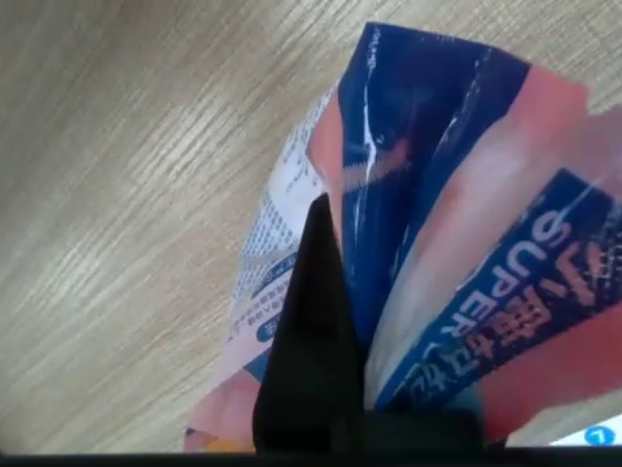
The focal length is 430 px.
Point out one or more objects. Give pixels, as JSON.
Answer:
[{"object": "packet", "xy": [485, 260]}]

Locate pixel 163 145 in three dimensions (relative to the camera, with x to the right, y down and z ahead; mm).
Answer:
(-67, -40, 195)

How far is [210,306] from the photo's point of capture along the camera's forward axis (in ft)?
0.722

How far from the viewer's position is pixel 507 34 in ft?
0.492

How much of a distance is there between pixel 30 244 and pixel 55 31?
0.114m

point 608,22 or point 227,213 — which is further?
point 227,213

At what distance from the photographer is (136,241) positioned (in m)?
0.217

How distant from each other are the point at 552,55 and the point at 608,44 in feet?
0.057

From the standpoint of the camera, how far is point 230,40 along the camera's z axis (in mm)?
172

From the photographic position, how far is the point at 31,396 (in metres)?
0.280

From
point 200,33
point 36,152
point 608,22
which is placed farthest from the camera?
point 36,152

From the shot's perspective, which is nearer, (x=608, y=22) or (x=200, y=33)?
(x=608, y=22)

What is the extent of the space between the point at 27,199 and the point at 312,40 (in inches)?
6.77

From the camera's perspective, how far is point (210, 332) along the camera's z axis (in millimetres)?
226

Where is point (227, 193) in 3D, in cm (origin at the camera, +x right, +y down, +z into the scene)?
(-3.8, -1.8, 19.6)

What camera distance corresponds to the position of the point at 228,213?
199 millimetres

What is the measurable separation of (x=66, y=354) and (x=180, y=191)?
0.459ft

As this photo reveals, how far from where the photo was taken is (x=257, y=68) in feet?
0.569
